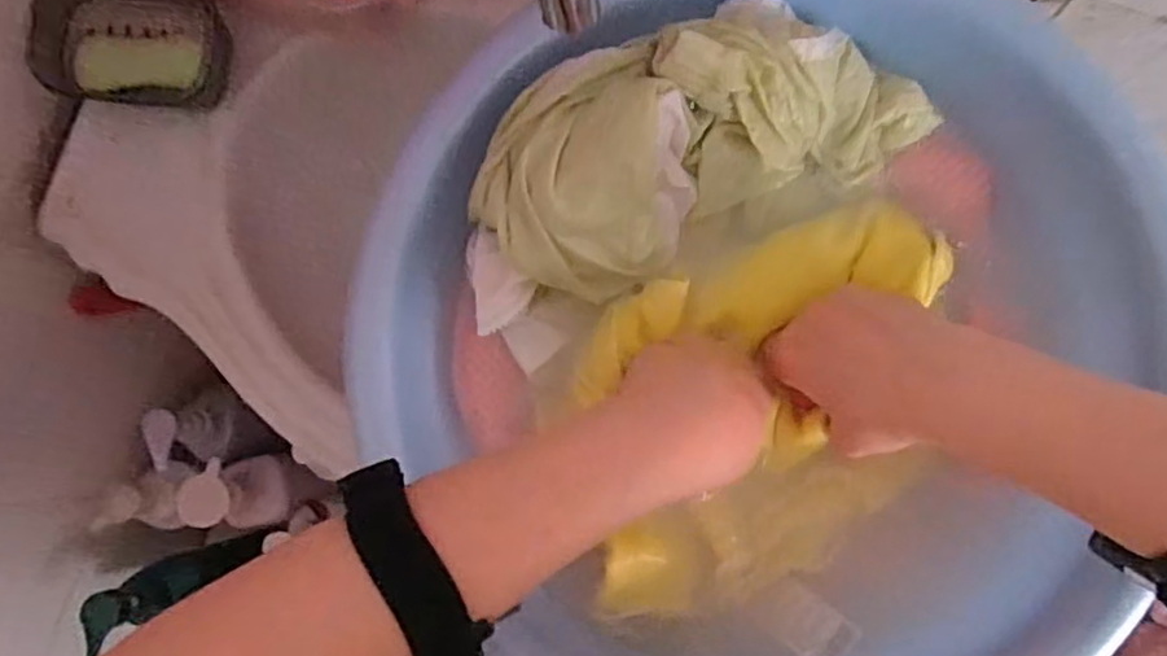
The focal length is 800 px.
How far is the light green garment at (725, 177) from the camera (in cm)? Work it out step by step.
Edge pixels: (477, 331), (924, 91)
True size ≈ 23.9 cm
Apparent size = sqrt((924 - 477)^2 + (331 - 91)^2) = 507 px
Depth = focal length * true size / apparent size = 800 * 23.9 / 507 = 37.7 cm
